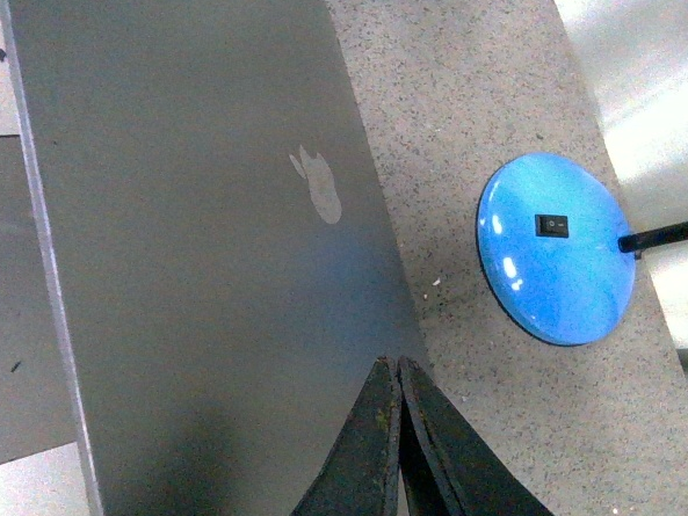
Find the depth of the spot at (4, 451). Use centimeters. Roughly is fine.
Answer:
18
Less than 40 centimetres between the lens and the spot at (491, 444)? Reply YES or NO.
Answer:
YES
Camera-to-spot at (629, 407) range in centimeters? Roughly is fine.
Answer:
33
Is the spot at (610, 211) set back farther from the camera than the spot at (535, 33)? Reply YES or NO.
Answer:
NO
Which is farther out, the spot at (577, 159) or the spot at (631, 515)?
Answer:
spot at (577, 159)
